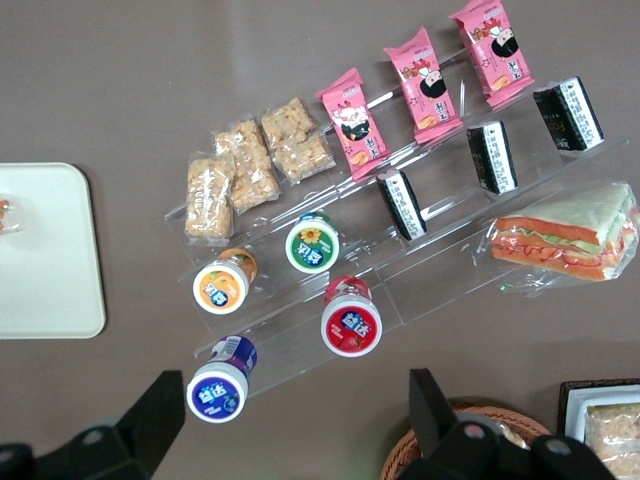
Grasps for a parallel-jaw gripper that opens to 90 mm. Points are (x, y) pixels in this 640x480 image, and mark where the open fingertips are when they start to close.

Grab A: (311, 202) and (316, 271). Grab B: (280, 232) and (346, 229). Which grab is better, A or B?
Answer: B

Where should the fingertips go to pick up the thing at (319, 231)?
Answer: [[283, 244], [344, 235]]

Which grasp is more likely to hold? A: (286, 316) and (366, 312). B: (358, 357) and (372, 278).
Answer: B

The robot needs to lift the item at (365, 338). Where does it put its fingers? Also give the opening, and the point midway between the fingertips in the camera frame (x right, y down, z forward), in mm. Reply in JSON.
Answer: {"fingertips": [[310, 321], [387, 312]], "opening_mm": 75, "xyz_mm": [24, 74, 373]}

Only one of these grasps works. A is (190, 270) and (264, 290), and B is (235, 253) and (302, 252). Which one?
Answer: A

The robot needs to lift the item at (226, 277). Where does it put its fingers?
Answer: [[200, 258], [253, 302]]

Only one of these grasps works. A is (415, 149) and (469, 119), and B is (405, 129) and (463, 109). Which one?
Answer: B

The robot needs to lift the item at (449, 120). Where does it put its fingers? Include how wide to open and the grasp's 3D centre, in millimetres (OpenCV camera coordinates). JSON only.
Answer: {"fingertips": [[399, 122], [441, 65]], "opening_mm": 85, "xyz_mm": [122, -186, 488]}

